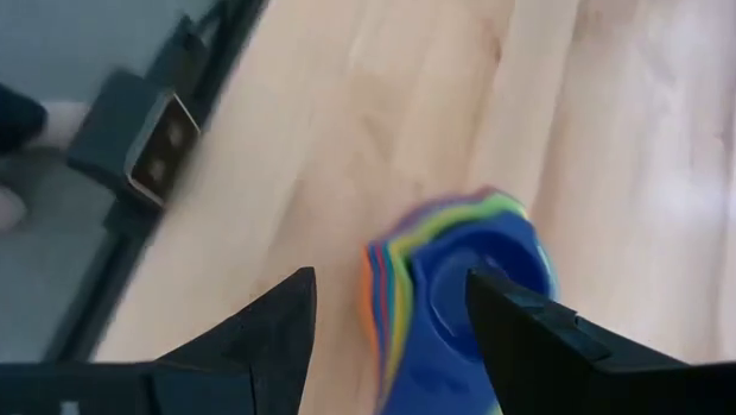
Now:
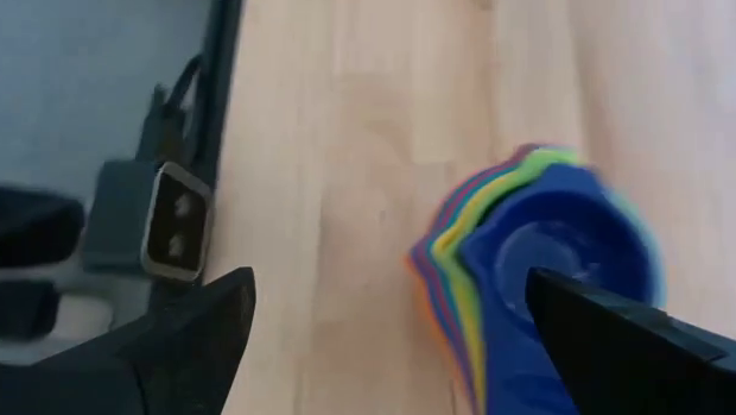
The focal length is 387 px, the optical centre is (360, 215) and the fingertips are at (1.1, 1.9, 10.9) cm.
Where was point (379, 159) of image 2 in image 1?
[361, 153]
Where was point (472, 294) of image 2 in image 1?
[408, 295]
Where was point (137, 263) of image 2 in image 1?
[119, 174]
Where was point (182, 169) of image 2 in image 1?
[182, 103]
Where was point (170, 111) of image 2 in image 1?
[190, 41]
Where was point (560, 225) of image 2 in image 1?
[493, 260]
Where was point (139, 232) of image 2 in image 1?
[126, 146]
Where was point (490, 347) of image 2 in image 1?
[410, 341]
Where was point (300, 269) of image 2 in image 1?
[261, 228]
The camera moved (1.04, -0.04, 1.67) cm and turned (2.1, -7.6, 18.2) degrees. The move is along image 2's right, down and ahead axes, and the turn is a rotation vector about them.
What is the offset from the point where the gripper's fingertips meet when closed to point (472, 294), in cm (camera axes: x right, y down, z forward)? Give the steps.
Match in image 1: (408, 295)
Lens distortion: small
Corrected for the turn = (408, 295) rotated by (-2.1, 7.6, -18.2) degrees = (487, 284)
Parallax in x = 487 − 472 = 15 px
Pixels from centre = 487 − 360 = 127 px
Depth = (focal length × move right − pixels from centre × move ahead) / parallax = (387 × 1.04 − 127 × 1.67) / 15 = (402.48 − 212.09) / 15 = 190.39 / 15 = 12.7 cm
Right of the camera = (x − centre x) × depth / focal length = (472 − 360) × 12.7 / 387 = 3.7 cm
Down from the camera = (y − centre y) × depth / focal length = (294 − 215) × 12.7 / 387 = 2.6 cm
Offset = (right, down, depth) − fingertips = (3.7, 2.6, 12.7) − (1.1, 1.9, 10.9) = (2.6, 0.7, 1.8) cm
Is that point where the fingertips would close? maybe
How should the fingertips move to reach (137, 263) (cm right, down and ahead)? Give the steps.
Match in image 1: (119, 174)
Lens distortion: small
Corrected for the turn = (119, 174) rotated by (-2.1, 7.6, -18.2) degrees = (186, 255)
Parallax in x = 186 − 137 = 49 px
Pixels from centre = 186 − 360 = -174 px
Depth = (focal length × move right − pixels from centre × move ahead) / parallax = (387 × 1.04 − (-174) × 1.67) / 49 = (402.48 − (-290.58)) / 49 = 693.06 / 49 = 14.1 cm
Right of the camera = (x − centre x) × depth / focal length = (137 − 360) × 14.1 / 387 = -8.1 cm
Down from the camera = (y − centre y) × depth / focal length = (263 − 215) × 14.1 / 387 = 1.7 cm
Offset = (right, down, depth) − fingertips = (-8.1, 1.7, 14.1) − (1.1, 1.9, 10.9) = (-9.2, -0.2, 3.2) cm
Is that point where the fingertips would close? no
